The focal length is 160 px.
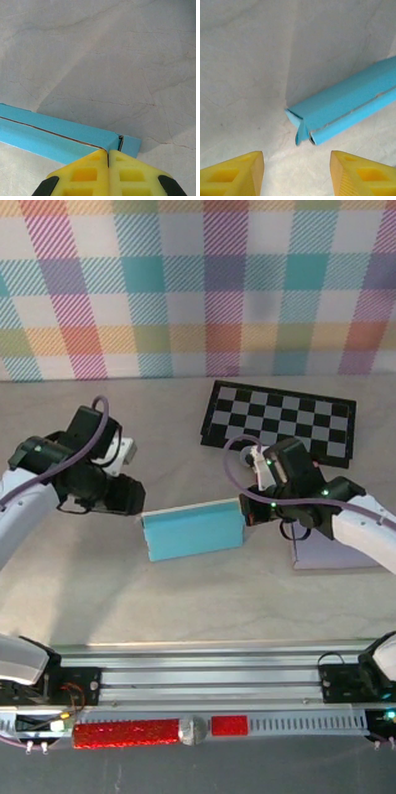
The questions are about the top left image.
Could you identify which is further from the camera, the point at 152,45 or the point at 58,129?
the point at 152,45

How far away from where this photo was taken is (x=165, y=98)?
22.1cm

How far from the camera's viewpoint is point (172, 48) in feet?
0.75

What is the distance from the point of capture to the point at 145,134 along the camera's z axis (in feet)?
0.73

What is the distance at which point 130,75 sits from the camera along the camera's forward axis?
245mm

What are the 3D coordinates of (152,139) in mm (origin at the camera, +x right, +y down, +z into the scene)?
(75, 58, 217)

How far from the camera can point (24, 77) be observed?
32.6 centimetres

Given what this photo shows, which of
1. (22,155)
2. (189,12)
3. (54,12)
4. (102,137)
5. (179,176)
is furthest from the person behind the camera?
(54,12)

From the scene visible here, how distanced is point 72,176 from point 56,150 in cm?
5.0

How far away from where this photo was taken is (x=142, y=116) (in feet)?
0.75

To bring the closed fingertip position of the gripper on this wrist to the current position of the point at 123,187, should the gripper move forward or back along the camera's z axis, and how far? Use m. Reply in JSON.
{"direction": "back", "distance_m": 0.035}

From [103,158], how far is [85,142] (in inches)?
1.12

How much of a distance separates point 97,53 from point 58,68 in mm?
79

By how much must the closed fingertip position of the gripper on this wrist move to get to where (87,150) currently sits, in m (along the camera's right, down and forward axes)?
(-0.013, -0.002, 0.009)

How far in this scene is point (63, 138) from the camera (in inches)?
4.43

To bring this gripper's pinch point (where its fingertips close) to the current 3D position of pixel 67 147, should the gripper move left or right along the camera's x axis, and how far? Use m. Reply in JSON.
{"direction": "left", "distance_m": 0.027}

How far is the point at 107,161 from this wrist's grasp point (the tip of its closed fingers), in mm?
17

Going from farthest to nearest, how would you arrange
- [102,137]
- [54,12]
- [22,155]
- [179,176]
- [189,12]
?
1. [54,12]
2. [22,155]
3. [189,12]
4. [179,176]
5. [102,137]

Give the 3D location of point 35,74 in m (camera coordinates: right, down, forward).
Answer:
(-0.122, -0.046, 0.317)

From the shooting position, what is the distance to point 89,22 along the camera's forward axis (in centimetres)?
29.1

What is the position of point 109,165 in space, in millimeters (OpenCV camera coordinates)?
(5, 31, 73)

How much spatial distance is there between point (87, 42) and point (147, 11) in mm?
110

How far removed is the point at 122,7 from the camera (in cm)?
27.2

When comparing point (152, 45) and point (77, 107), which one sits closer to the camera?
point (152, 45)

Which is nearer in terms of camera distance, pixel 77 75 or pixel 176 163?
pixel 176 163

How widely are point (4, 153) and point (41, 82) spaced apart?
0.15 meters

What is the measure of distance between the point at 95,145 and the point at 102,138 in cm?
1.2
